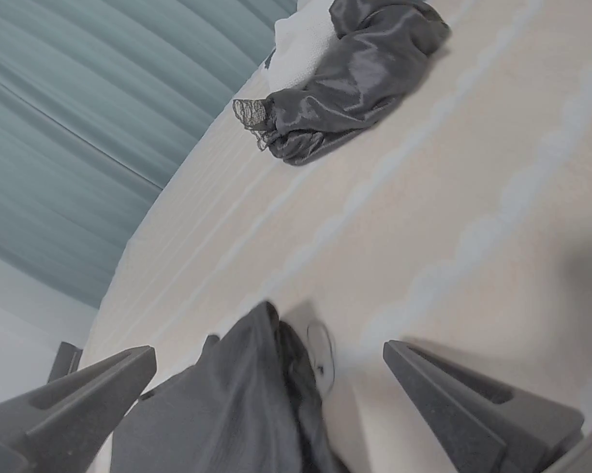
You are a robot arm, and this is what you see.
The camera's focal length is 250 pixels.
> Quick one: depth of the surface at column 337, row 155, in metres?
It's 0.203 m away.
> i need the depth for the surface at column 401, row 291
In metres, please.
Depth: 0.114 m.
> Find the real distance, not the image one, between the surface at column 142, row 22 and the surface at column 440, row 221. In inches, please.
About 64.0 in apart.
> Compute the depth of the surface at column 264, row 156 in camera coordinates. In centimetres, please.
The surface at column 264, row 156 sits about 32.4 cm away.
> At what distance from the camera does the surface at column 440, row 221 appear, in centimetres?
Somewhere near 11.5 cm.
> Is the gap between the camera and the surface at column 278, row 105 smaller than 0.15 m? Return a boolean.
False
